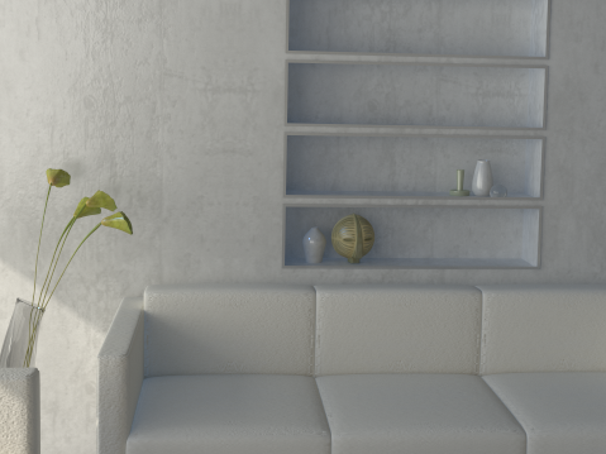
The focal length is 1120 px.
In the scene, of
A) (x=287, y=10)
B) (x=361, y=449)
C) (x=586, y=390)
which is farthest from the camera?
(x=287, y=10)

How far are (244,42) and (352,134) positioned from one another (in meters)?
0.49

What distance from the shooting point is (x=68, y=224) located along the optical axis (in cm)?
358

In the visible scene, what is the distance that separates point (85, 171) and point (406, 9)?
1.30 m

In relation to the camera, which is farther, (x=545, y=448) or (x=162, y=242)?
(x=162, y=242)

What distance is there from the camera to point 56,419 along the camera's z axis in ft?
13.1

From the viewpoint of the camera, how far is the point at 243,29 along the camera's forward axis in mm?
3847

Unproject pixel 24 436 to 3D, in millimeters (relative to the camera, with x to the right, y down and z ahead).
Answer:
(-715, 539, 2945)

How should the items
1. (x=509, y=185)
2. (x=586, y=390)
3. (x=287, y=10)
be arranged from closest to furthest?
(x=586, y=390) < (x=287, y=10) < (x=509, y=185)

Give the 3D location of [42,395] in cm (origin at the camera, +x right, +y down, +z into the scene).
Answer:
(-91, 59, 398)

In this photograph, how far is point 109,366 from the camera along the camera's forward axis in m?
3.14

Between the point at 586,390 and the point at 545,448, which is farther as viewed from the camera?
the point at 586,390

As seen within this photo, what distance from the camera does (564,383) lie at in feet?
12.0

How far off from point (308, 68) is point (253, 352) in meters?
1.07

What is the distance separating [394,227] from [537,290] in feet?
2.08

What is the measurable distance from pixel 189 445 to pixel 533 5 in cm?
206

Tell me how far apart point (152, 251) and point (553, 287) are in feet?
4.58

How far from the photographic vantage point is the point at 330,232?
165 inches

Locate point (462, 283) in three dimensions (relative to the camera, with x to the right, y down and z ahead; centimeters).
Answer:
(57, 20, 403)

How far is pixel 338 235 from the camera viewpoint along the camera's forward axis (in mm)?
4053

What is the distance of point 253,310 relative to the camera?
3.74m

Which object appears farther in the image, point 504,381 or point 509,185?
point 509,185

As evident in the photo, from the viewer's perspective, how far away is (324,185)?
13.6 feet
